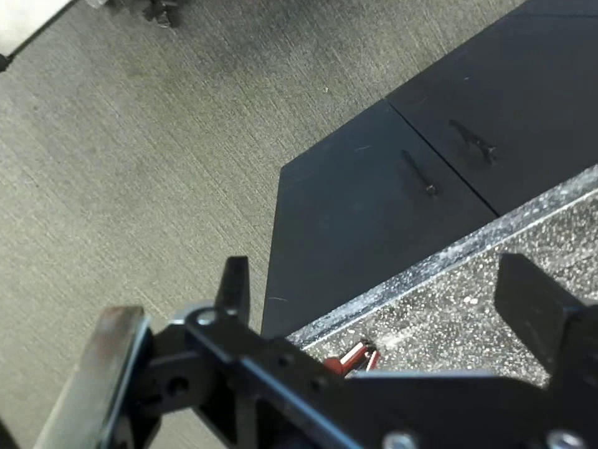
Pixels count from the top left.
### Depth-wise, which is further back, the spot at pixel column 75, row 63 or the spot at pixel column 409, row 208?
spot at pixel column 75, row 63

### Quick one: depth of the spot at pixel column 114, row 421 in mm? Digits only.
82

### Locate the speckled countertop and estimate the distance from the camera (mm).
column 456, row 312, 453 millimeters

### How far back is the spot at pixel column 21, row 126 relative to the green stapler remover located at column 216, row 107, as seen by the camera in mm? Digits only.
green stapler remover not visible

